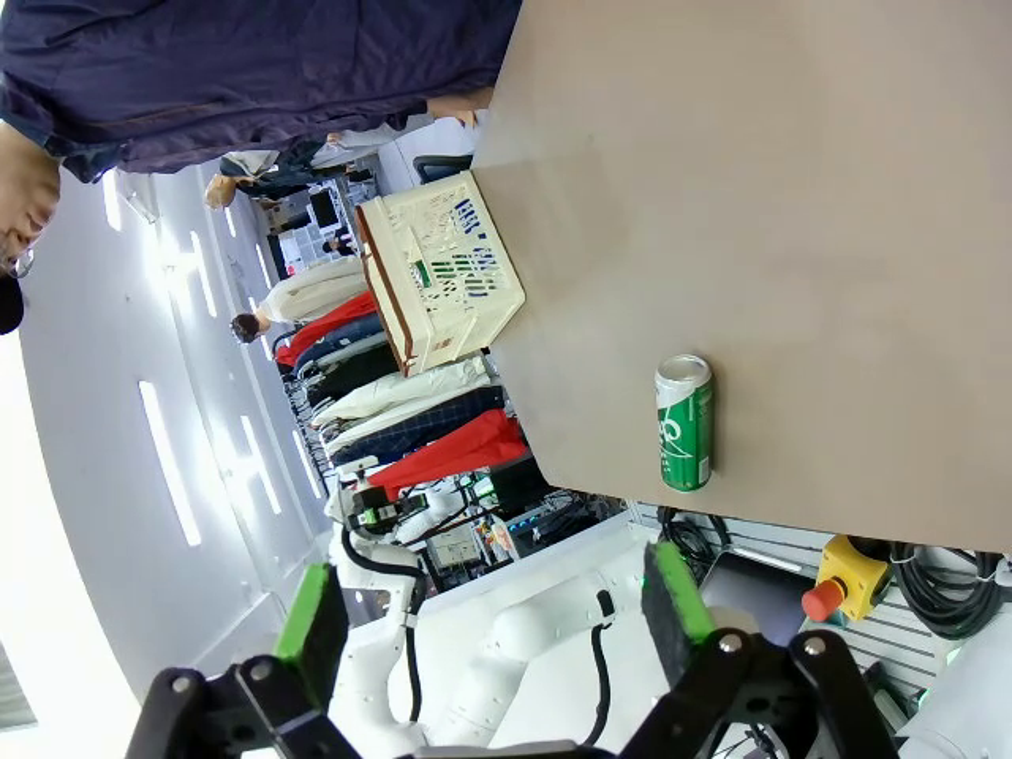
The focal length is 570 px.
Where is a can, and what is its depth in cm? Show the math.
Position in the image: (683, 378)
Edge pixels: (658, 422), (712, 422)
Size in the image = 712 - 658 = 54 px
Physical size ≈ 5.1 cm
Depth = focal length × physical size / size in the image = 570 × 5.1 / 54 = 53.8 cm
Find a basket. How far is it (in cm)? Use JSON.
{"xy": [440, 275], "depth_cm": 88.0}
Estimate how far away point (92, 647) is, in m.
1.71
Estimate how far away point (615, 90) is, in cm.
45.2
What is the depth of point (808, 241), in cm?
32.6
